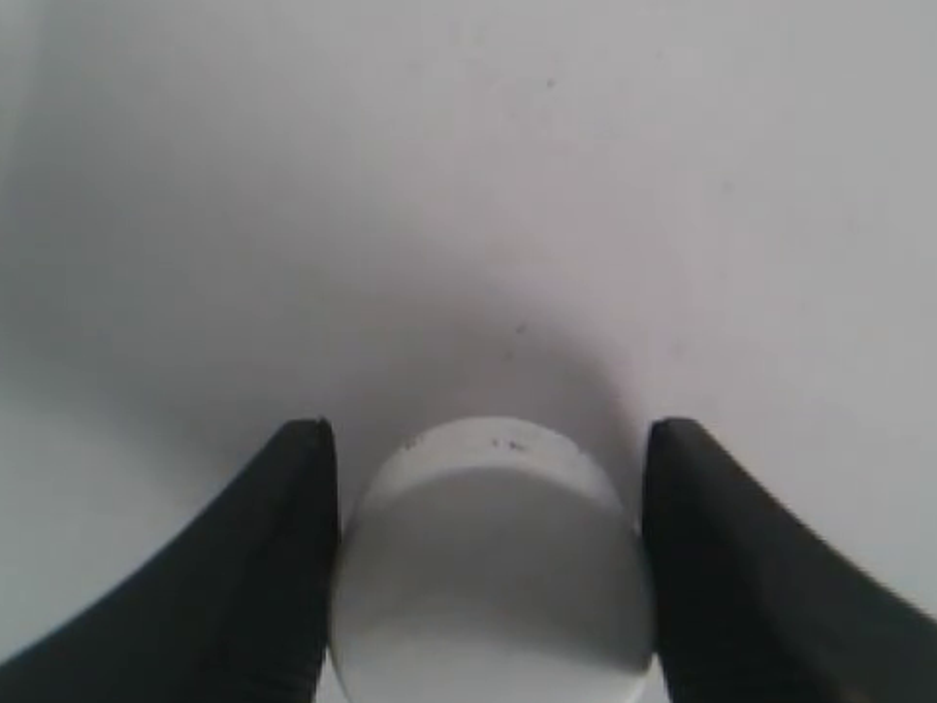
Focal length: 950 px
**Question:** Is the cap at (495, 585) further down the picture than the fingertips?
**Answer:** yes

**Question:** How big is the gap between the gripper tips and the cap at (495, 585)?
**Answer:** 18mm

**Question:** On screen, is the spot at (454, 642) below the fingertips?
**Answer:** yes

